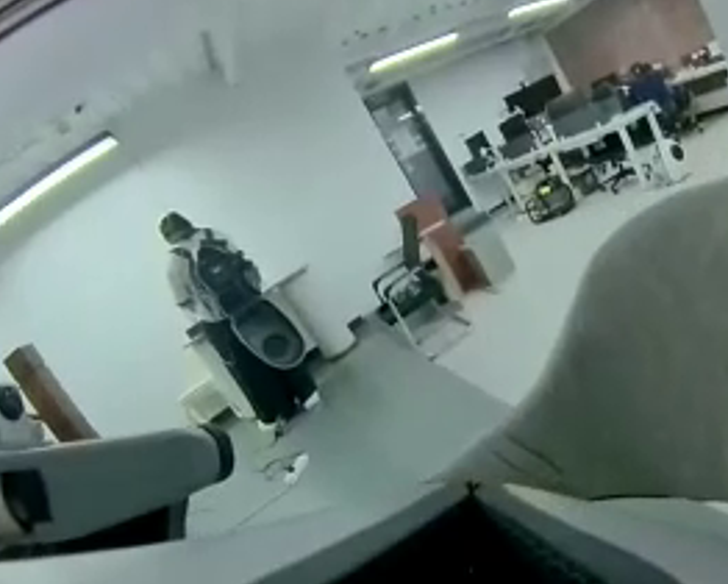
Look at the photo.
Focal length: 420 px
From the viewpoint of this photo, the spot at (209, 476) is 6.6 inches away.
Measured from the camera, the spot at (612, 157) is 156.7 inches away.
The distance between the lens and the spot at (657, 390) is 10.9 inches.
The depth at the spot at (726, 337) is 8.4 inches.
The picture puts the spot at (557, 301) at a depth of 104.7 inches.
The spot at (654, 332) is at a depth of 10.5 inches.
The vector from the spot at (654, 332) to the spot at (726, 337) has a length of 2.3 inches.
